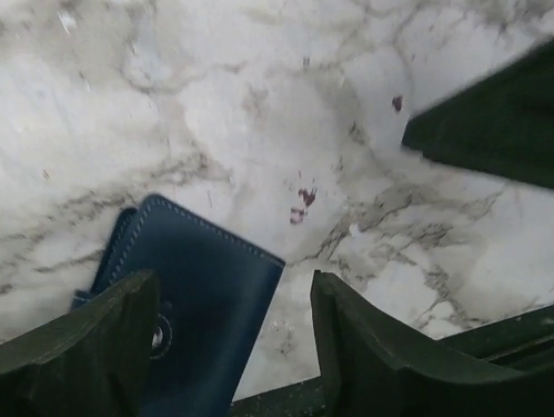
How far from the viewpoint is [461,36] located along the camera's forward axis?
0.274 meters

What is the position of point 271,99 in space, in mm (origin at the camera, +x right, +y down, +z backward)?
(-3, -53, -215)

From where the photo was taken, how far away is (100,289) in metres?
0.169

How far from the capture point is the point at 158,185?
0.189 meters

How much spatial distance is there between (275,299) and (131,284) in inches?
3.88

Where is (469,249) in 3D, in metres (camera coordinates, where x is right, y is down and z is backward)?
(0.118, 0.026, -0.274)

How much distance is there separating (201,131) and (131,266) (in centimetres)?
7.0

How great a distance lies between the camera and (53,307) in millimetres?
169

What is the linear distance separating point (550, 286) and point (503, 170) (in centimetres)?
21.1

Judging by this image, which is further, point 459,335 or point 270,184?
point 459,335

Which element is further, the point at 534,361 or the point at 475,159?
the point at 534,361

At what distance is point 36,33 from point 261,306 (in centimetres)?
14.6

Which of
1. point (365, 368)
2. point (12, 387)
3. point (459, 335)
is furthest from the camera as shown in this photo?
point (459, 335)

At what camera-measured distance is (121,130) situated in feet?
0.600

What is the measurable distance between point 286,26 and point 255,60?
26 mm

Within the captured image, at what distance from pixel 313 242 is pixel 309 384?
73 millimetres

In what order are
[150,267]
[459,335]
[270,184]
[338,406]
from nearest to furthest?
1. [338,406]
2. [150,267]
3. [270,184]
4. [459,335]

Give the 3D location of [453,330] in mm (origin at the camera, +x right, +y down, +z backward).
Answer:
(107, 75, -267)

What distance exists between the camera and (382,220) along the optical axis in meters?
0.244

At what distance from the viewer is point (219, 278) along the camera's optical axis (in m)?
0.183

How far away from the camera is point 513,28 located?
29.5cm

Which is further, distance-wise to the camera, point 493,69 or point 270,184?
point 493,69

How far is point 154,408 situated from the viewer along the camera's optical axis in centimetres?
16.9
